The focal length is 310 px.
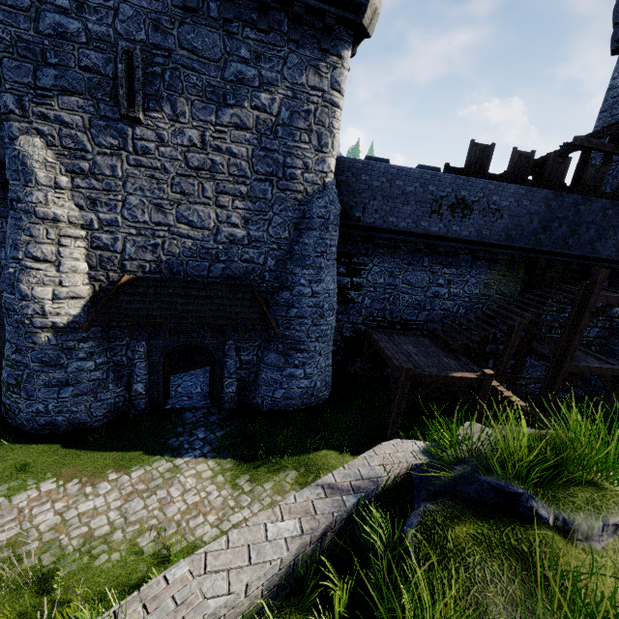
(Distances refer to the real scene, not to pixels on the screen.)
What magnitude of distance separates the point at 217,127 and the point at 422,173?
8366 millimetres

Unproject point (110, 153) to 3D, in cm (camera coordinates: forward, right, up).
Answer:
(933, -599, 471)

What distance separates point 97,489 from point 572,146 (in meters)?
24.1

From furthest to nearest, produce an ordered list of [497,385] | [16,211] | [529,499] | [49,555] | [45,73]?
1. [497,385]
2. [16,211]
3. [45,73]
4. [49,555]
5. [529,499]

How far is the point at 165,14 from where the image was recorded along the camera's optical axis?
869 centimetres

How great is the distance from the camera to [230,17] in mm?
8953

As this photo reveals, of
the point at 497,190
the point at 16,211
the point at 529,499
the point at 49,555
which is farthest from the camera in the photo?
the point at 497,190

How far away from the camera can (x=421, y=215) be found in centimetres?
1362

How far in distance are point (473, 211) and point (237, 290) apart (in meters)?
10.9

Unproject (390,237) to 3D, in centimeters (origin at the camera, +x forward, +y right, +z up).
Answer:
(1384, 361, 322)

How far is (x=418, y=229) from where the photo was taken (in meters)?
13.8

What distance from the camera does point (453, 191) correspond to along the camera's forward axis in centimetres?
1345

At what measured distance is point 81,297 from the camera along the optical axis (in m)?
10.1

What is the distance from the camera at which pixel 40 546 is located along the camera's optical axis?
7.05 m

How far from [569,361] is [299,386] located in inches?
447

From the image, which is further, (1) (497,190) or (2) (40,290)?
(1) (497,190)

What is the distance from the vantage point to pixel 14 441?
9820mm

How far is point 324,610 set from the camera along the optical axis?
2.77 m

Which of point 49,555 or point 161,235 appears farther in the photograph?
point 161,235

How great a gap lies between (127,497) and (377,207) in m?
13.3

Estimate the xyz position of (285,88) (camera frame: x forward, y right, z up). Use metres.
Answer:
(10.04, -0.77, 7.17)

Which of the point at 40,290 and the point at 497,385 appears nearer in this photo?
the point at 40,290

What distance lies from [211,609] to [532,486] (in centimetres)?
306
